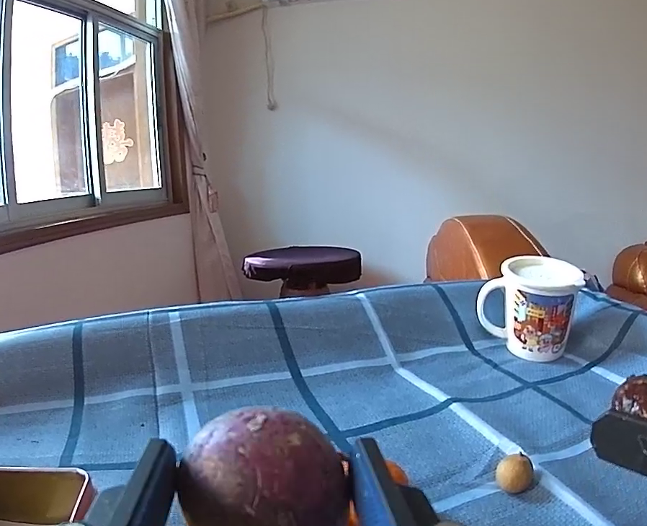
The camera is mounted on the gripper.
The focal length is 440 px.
<question>How much distance separates the camera from the large purple-skinned fruit at [264, 493]?
(A) 3.4 centimetres (B) 9.3 centimetres (C) 5.6 centimetres (D) 15.3 centimetres</question>
<answer>(B) 9.3 centimetres</answer>
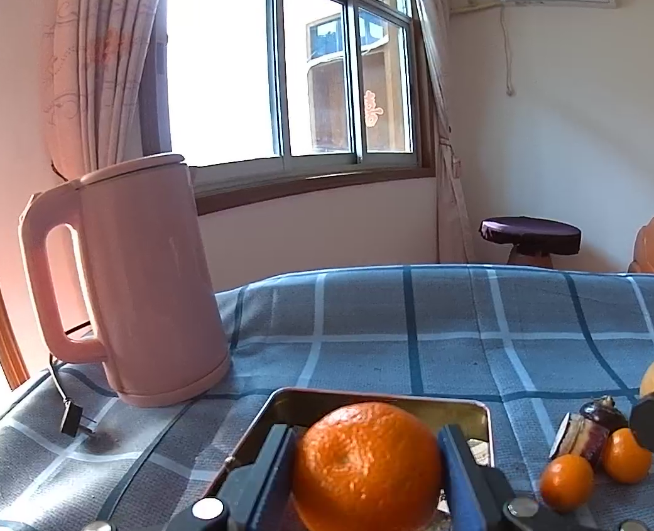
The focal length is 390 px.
<question>How much distance separates the camera from the checked-cloth table at [440, 322]?
(A) 41.1 centimetres (B) 116.0 centimetres (C) 194.8 centimetres (D) 69.1 centimetres</question>
<answer>(A) 41.1 centimetres</answer>
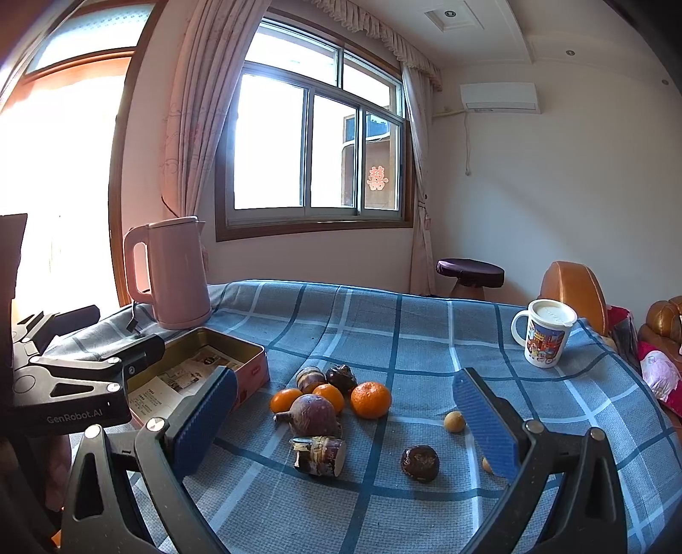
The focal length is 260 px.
<question>How much distance separates the camera from the small tan fruit at [454, 422]?
(A) 52.8 centimetres (B) 112.2 centimetres (C) 238.4 centimetres (D) 24.8 centimetres</question>
<answer>(D) 24.8 centimetres</answer>
